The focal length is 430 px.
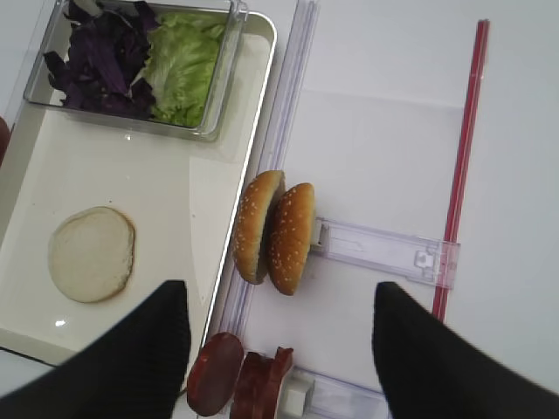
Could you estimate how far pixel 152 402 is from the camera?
0.301 feet

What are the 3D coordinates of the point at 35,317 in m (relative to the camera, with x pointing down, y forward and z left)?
(0.118, 0.417, 0.239)

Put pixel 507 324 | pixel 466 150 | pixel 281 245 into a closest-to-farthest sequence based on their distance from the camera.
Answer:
pixel 281 245 < pixel 507 324 < pixel 466 150

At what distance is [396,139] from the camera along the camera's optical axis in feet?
1.281

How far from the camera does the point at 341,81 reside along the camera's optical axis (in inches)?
16.23

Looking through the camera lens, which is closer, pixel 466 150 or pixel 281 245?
pixel 281 245

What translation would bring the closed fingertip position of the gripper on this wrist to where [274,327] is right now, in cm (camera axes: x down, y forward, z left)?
(8.3, 25.6, 0.6)

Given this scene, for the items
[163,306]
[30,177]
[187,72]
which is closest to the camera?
[163,306]

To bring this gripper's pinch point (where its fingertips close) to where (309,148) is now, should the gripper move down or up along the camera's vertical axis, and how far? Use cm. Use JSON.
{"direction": "up", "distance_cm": 7.8}

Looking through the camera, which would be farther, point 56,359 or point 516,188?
point 56,359

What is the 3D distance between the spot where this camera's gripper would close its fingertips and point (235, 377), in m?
0.262

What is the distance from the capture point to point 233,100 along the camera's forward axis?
427mm

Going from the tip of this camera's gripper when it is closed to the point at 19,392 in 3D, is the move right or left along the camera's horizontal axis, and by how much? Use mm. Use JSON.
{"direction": "left", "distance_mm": 42}

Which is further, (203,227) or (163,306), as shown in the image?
(203,227)

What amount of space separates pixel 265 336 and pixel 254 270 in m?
0.094

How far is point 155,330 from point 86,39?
401mm

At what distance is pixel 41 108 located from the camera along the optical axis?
0.449m

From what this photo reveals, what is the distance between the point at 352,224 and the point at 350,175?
0.149ft

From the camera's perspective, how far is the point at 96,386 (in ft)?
0.228

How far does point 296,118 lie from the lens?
1.353ft

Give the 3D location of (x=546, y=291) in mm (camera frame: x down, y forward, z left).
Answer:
(76, 343, -211)

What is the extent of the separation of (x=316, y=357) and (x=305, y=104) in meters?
0.232

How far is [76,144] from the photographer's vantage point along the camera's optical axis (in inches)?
17.70

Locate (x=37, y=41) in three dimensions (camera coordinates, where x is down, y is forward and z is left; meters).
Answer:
(-0.174, 0.482, 0.275)

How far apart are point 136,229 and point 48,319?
121 mm

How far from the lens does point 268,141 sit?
1.351 ft

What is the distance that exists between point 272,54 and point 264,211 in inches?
7.01
